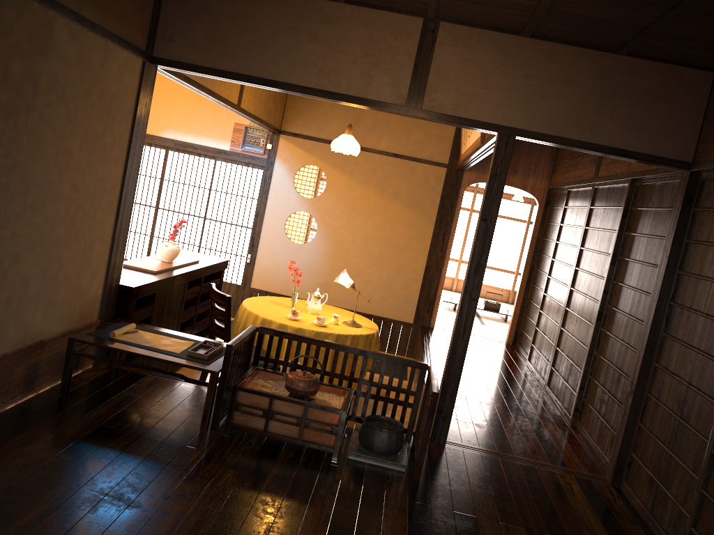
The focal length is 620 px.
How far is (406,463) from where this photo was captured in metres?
3.46

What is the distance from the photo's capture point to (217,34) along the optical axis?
391 cm

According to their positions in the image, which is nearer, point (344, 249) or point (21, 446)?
point (21, 446)

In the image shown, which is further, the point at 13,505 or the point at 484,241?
the point at 484,241

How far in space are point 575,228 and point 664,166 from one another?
2371mm

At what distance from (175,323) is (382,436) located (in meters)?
2.45

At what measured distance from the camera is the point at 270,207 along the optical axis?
7901 millimetres

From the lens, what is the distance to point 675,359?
354 centimetres

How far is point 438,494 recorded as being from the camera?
325 cm

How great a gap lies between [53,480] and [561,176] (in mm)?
5998

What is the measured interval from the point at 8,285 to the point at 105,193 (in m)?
0.93

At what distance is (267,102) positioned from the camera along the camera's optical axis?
6935mm

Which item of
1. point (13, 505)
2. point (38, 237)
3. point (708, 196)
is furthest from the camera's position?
point (708, 196)

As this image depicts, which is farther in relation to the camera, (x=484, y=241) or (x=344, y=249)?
(x=344, y=249)

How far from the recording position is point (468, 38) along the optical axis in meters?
3.78

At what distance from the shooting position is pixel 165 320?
16.3ft

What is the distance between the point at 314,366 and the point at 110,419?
124cm

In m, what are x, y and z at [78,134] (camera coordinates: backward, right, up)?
(-3.33, -1.50, 0.62)

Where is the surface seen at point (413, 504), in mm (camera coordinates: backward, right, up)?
(-3085, 284, -1274)

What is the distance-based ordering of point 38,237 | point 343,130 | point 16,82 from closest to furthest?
1. point 16,82
2. point 38,237
3. point 343,130

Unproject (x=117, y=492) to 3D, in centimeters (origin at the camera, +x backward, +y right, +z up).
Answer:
(-265, -102, -104)

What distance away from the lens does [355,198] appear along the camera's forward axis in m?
7.79

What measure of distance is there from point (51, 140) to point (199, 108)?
16.3 feet
